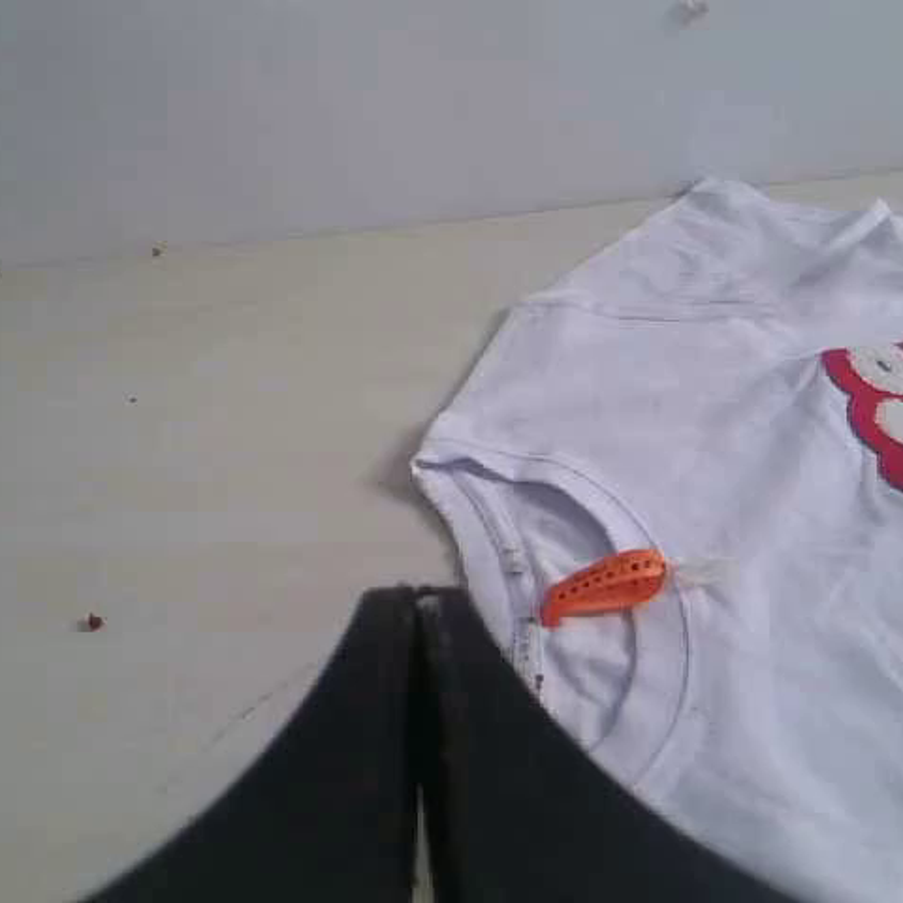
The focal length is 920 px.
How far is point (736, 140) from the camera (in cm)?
65.1
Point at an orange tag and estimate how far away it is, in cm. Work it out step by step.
Position in the image: (604, 586)
Endpoints: (541, 622), (665, 560)
Apparent size = sqrt((665 - 541)**2 + (622 - 560)**2) = 139 px
Physical size ~ 5.2 cm
Distance from the camera = focal length * physical size / apparent size = 920 * 5.2 / 139 = 34.4 cm
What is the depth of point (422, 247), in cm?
65.8
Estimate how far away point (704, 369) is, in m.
0.479
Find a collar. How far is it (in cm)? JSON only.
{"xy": [557, 497], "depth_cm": 40.7}
